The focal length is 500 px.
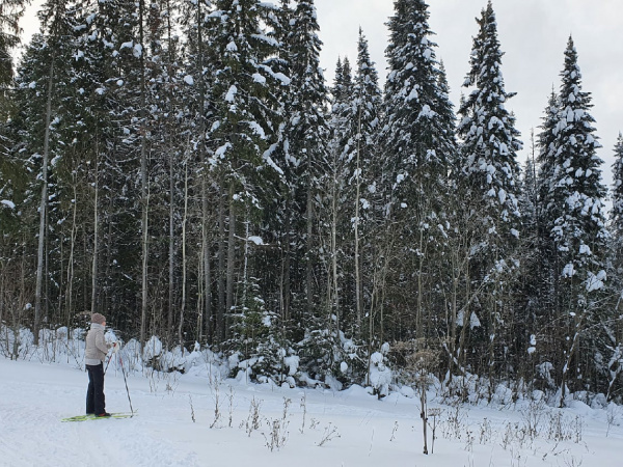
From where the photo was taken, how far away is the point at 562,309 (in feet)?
87.6

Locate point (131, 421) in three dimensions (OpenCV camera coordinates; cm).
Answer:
(-295, 309, 827)

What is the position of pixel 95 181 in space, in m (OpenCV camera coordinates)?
(-10.50, -2.54, 24.43)

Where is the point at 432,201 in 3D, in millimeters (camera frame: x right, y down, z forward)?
(5338, -1398, 22261)

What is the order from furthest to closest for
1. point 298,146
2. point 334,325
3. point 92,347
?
point 298,146, point 334,325, point 92,347

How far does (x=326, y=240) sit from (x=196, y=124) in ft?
25.5

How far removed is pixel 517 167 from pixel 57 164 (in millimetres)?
22010

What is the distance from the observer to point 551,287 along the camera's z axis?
2897 centimetres

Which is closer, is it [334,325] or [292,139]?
[334,325]

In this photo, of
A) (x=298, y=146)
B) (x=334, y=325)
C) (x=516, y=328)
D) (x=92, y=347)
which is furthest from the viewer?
(x=516, y=328)

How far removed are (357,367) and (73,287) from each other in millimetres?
17944

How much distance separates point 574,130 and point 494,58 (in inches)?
217

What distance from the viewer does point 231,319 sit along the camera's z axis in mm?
21431

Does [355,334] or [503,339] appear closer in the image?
[355,334]

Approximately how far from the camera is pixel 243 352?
18105 mm

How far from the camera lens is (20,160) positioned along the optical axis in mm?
19555

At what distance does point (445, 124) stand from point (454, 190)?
3.52m

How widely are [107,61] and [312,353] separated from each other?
16.0 metres

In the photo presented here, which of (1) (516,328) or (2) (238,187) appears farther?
(1) (516,328)

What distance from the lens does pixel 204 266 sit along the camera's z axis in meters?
23.3

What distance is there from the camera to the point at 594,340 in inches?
945

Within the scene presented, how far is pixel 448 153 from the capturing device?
23.2m

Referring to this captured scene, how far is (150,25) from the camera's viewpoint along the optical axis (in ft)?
73.8
